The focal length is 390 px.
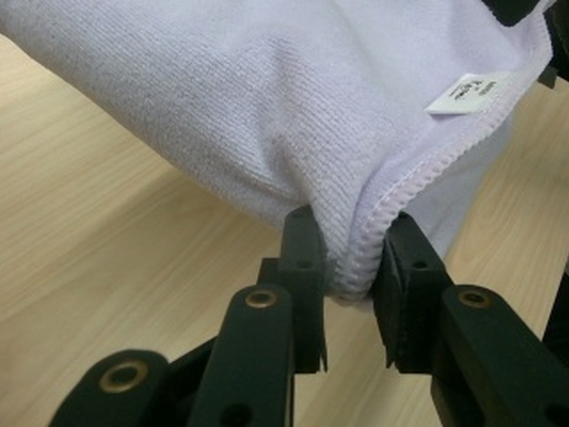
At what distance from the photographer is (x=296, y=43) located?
0.371ft

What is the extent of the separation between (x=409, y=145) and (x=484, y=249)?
22.8 centimetres

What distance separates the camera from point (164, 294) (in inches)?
9.40

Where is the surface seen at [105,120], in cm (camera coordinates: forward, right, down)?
(30.4, -13.6, -7.1)

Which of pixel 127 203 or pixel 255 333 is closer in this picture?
pixel 255 333

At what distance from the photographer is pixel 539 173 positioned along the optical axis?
353 mm

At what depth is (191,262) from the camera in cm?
25.2

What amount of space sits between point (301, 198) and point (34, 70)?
0.31m

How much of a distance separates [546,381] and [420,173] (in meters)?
0.06

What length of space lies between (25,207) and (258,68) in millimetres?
217

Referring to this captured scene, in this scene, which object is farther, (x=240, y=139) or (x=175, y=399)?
(x=240, y=139)

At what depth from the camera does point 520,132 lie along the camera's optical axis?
1.250ft

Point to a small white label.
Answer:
[464,91]

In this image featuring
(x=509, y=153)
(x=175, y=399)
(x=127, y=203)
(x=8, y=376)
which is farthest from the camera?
(x=509, y=153)

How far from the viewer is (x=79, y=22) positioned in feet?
0.39

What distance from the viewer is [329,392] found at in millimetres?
222

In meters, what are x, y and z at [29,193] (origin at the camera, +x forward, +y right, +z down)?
(0.261, -0.165, -0.013)

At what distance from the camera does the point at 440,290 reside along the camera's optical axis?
74mm
